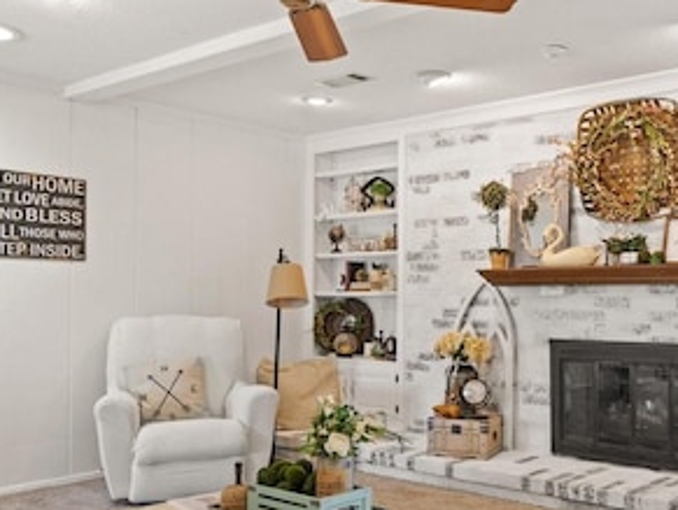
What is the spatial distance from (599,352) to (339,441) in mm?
2703

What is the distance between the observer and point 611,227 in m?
4.70

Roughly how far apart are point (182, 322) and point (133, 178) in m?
1.04

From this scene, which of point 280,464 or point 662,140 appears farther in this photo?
point 662,140

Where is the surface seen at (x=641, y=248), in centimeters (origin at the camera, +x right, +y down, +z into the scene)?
(172, -4, 441)

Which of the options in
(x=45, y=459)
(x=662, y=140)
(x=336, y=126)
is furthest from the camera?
(x=336, y=126)

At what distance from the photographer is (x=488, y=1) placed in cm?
234

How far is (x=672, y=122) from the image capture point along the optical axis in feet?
14.4

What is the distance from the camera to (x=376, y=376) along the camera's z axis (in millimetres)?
6016

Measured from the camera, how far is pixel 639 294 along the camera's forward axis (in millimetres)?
4522

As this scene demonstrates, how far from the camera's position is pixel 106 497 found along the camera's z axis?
191 inches

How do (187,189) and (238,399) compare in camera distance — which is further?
(187,189)

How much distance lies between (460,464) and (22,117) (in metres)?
3.30

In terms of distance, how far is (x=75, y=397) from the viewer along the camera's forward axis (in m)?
5.35

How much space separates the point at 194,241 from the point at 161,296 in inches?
18.3

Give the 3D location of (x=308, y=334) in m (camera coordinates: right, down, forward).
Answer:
(-0.21, 0.64, 6.58)

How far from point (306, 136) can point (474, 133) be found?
65.1 inches

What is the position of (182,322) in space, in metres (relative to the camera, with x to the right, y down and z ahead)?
(-0.95, 0.44, 5.38)

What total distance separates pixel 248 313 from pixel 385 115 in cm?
179

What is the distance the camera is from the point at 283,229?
6.54 metres

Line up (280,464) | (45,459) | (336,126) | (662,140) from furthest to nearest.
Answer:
(336,126), (45,459), (662,140), (280,464)

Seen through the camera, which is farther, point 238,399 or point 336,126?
point 336,126

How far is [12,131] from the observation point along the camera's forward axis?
204 inches
